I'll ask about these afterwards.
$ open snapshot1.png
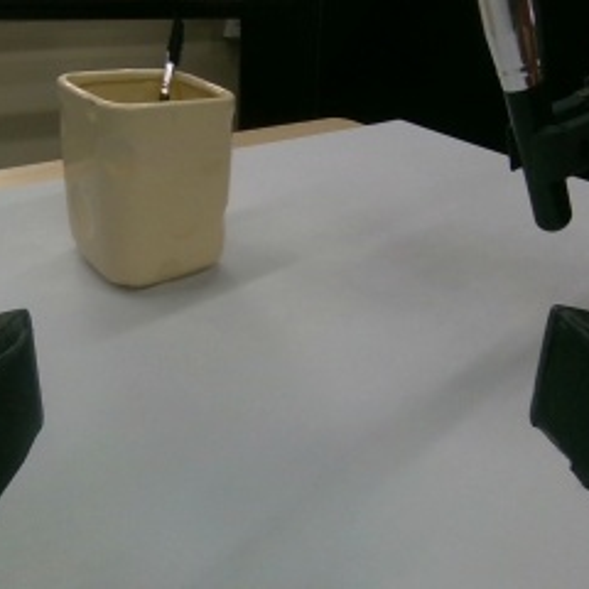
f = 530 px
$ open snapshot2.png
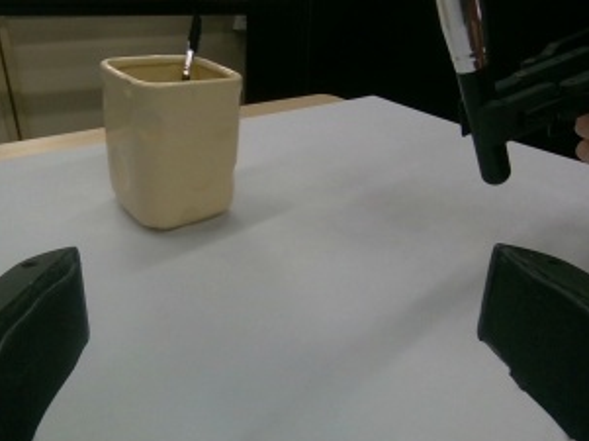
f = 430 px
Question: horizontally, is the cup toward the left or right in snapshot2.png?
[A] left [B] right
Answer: [A]

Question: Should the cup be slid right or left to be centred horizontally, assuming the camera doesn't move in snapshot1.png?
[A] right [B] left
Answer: [A]

